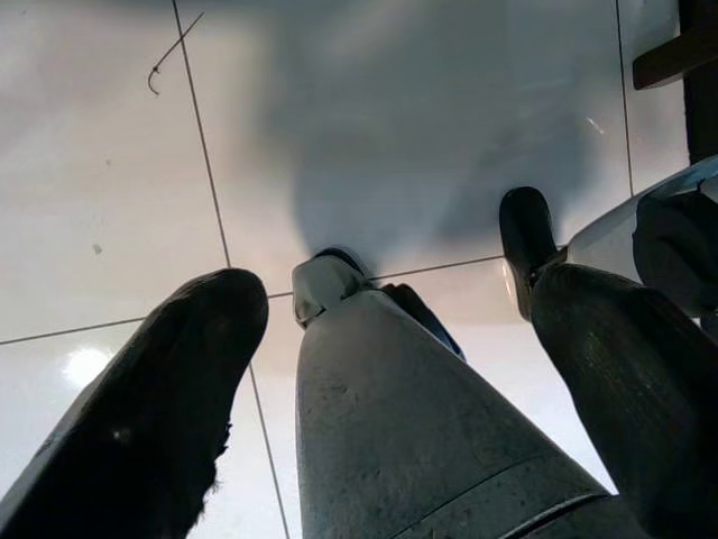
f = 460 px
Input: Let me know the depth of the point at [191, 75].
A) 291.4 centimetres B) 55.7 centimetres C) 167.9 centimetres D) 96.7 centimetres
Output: B)
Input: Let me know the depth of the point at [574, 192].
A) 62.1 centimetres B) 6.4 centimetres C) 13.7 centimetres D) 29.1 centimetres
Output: A)
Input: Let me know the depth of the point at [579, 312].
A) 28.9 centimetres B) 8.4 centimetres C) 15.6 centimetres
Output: B)
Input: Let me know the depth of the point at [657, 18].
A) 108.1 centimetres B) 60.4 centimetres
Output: B)
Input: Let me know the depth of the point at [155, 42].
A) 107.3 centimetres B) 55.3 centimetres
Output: B)
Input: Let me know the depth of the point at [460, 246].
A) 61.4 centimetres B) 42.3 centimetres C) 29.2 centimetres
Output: A)
